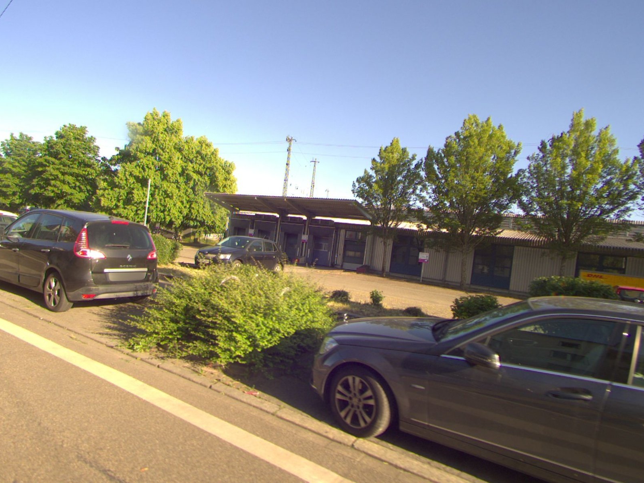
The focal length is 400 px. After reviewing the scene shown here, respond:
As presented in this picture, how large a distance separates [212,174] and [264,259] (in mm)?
34684

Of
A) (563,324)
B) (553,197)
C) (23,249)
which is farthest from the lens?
(553,197)

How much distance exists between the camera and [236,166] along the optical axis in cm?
4530

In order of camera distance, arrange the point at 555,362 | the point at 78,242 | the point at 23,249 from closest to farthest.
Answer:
the point at 555,362 < the point at 78,242 < the point at 23,249

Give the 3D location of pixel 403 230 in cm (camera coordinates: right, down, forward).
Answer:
(629, -80, 3128)

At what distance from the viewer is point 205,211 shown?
141 feet

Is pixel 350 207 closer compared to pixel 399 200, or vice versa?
pixel 399 200

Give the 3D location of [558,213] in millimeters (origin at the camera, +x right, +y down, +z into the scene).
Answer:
(12570, -1407, 21941)

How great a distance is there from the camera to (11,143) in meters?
47.2

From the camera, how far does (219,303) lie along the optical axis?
4.67 meters

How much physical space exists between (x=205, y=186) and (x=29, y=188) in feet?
69.8

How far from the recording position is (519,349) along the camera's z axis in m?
4.33

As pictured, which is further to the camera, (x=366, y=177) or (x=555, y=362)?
(x=366, y=177)

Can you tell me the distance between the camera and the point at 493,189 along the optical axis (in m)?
22.4

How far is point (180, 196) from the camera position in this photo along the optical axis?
4310cm

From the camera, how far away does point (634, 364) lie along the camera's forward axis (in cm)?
276

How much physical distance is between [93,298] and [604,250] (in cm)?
2828

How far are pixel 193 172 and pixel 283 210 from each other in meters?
14.7

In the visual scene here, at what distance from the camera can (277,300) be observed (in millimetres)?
4667

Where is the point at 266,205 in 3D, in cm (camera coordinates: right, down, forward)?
(-485, -301, 3448)

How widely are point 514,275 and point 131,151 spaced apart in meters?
36.7

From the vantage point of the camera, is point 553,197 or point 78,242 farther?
point 553,197

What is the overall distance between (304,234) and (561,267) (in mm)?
19038
